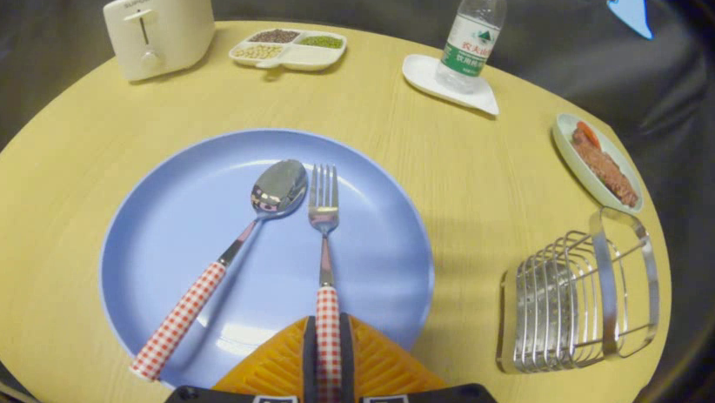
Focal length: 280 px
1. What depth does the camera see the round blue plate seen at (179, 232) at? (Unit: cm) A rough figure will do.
It's about 17 centimetres away.
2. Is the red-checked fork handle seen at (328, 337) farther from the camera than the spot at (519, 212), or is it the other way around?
The spot at (519, 212) is the more distant one.
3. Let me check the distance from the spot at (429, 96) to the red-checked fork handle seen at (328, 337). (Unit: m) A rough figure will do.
0.33 metres
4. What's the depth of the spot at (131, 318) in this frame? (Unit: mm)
Roughly 117 millimetres from the viewpoint.
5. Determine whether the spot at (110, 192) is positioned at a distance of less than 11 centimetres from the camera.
no
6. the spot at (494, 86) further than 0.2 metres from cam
yes
